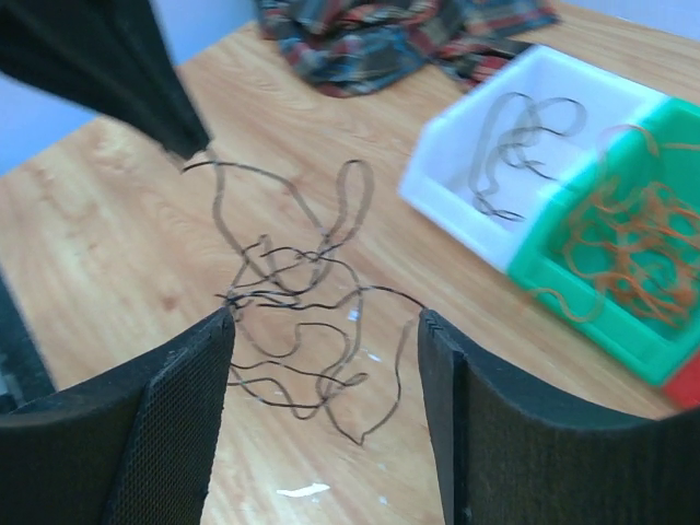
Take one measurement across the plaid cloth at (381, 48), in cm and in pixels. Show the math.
Physical span ≈ 29.1 cm
Opposite edges: (280, 48), (524, 48)
Span in pixels = 524 - 280 = 244 px
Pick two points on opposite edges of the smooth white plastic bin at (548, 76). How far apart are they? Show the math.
Physical span ≈ 18.7 cm
Opposite edges: (439, 225), (591, 65)
Span in pixels = √((591 - 439)² + (225 - 65)²) = 221 px
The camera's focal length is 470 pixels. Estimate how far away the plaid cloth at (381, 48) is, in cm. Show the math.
Distance = focal length · physical span / span in pixels = 470 · 29.1 / 244 = 56.1 cm
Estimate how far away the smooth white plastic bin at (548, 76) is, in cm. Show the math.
Distance = focal length · physical span / span in pixels = 470 · 18.7 / 221 = 39.8 cm
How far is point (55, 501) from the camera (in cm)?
6.0
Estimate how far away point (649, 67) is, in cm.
49.1
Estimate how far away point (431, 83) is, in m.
0.540
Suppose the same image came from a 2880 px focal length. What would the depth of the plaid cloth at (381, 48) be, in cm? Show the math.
Distance = focal length · physical span / span in pixels = 2880 · 29.1 / 244 = 343.5 cm
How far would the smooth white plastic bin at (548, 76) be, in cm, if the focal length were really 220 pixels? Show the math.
Distance = focal length · physical span / span in pixels = 220 · 18.7 / 221 = 18.6 cm
